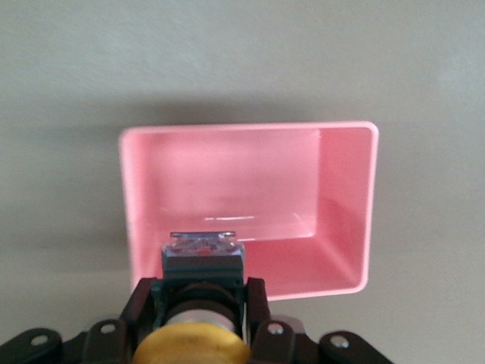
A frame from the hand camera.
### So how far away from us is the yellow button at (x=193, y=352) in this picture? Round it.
About 11 centimeters from the camera.

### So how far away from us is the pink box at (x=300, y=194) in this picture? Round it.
About 29 centimeters from the camera.

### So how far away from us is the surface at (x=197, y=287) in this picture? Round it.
About 14 centimeters from the camera.

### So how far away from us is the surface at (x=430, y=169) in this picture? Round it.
About 31 centimeters from the camera.

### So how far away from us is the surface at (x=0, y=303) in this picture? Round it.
About 27 centimeters from the camera.

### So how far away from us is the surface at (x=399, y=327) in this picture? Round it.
About 34 centimeters from the camera.

